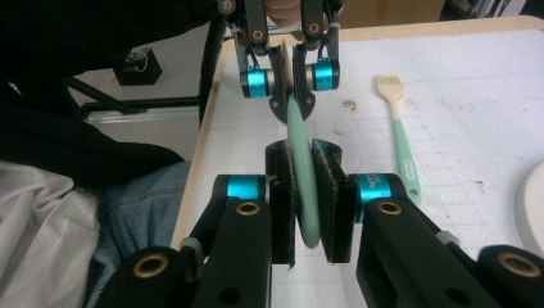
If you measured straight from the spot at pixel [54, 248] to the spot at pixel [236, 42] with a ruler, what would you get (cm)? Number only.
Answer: 24.6
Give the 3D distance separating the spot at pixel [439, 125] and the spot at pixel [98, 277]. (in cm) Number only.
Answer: 38.8
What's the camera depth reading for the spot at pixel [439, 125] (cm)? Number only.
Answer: 30.2
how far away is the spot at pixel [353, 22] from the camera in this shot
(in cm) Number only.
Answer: 170.4
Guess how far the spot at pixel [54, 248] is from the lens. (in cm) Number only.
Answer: 24.7
